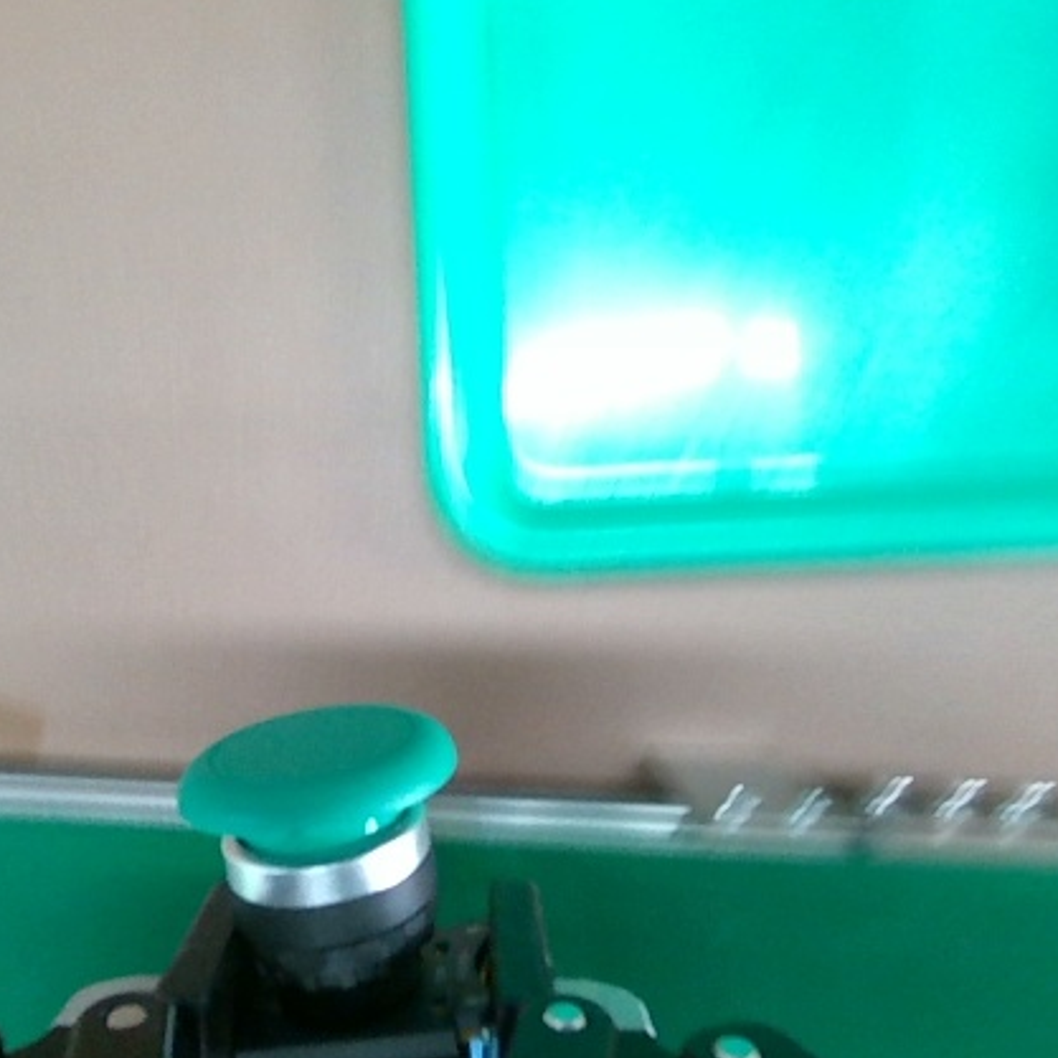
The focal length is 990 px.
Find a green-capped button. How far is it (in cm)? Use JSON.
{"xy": [303, 785], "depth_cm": 13.0}
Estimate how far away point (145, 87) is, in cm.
26.9
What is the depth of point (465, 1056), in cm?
12.7
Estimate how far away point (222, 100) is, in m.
0.267
